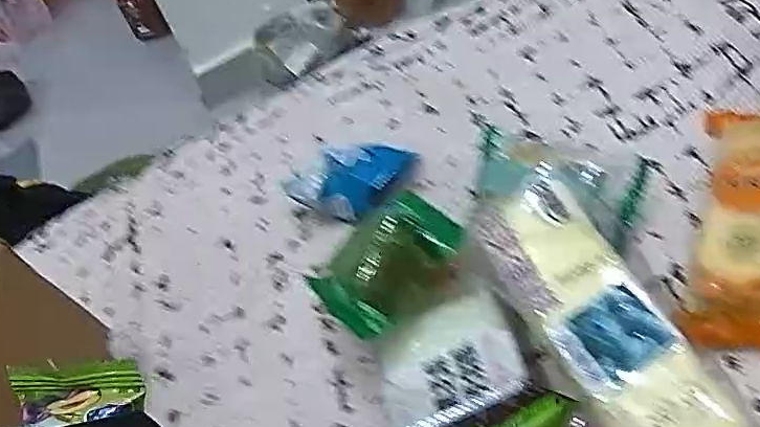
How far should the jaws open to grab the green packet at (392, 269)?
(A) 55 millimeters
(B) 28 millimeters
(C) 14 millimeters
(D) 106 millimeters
A
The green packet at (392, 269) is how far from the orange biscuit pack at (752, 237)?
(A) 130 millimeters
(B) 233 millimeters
A
